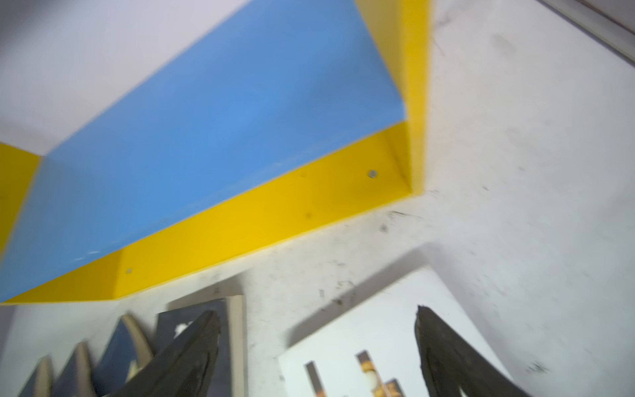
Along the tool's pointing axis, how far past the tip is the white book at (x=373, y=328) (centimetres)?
7.3 centimetres

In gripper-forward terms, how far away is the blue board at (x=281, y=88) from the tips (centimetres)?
12.2 centimetres

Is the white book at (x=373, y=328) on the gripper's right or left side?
right

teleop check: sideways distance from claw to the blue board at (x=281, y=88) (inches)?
0.9 inches to the left

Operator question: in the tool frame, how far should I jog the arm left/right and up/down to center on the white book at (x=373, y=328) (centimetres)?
5.9 centimetres to the right and 11.8 centimetres down

